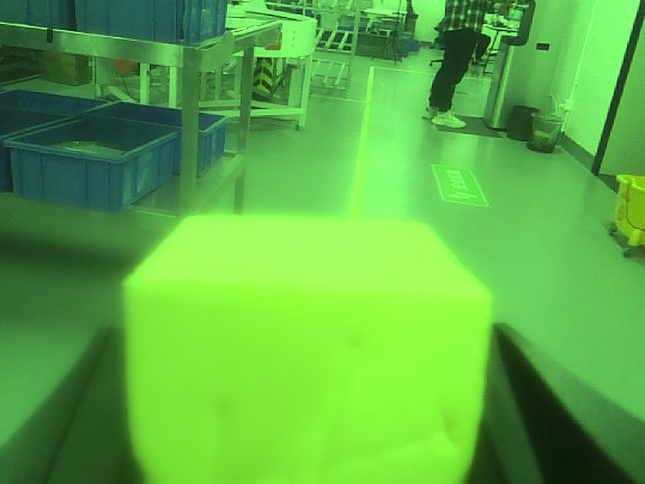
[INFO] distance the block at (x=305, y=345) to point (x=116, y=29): 1.71 metres.
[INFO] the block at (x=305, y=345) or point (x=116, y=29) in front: The block at (x=305, y=345).
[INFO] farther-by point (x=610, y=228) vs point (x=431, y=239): 3.01 metres.
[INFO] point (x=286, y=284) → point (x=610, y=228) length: 3.38 metres.
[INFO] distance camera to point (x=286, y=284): 0.07 metres.
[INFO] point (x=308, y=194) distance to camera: 3.11 metres.
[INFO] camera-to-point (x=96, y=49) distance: 1.54 metres.
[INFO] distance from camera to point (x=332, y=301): 0.07 metres.
